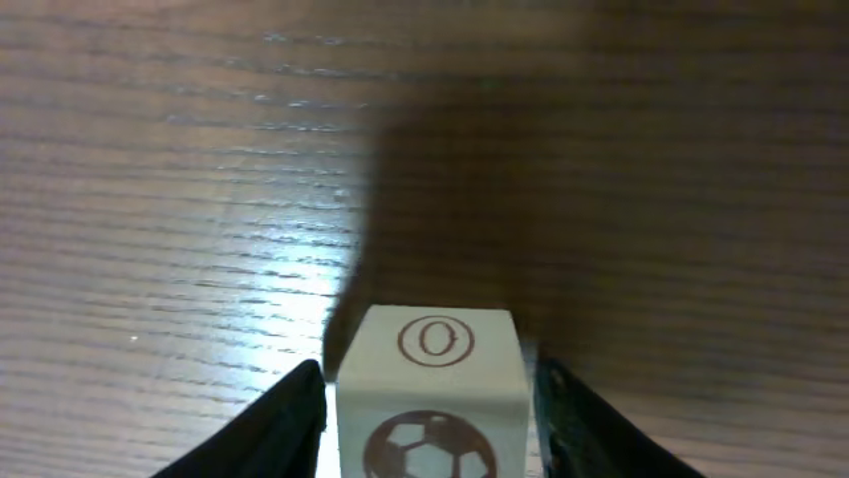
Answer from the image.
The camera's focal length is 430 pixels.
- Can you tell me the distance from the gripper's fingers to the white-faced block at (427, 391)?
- 1.1 inches.
